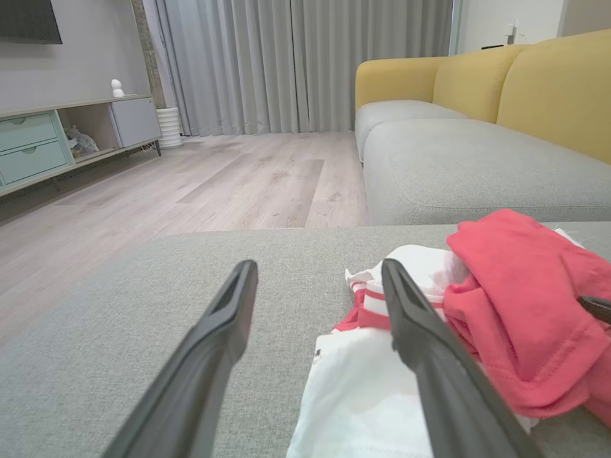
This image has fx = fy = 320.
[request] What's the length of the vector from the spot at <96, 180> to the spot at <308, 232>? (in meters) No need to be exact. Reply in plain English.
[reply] About 2.30m apart.
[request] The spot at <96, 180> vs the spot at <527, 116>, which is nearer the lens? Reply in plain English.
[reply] Should be the spot at <527, 116>.
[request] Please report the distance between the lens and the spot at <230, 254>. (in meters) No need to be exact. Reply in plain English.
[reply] Maybe 0.38m.
